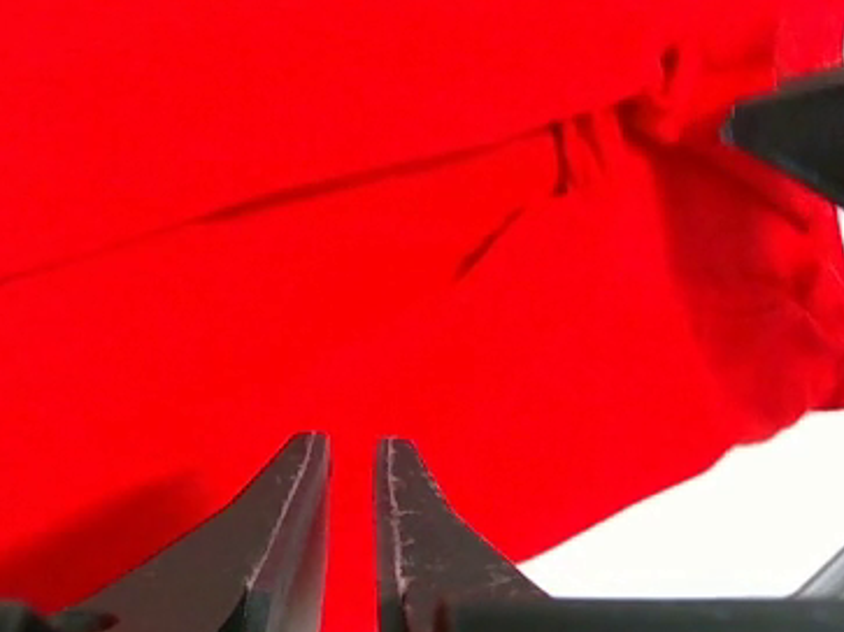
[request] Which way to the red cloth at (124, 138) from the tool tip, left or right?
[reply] Left.
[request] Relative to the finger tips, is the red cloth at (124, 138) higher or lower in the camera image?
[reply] Higher.
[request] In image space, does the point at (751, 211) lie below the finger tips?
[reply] No.
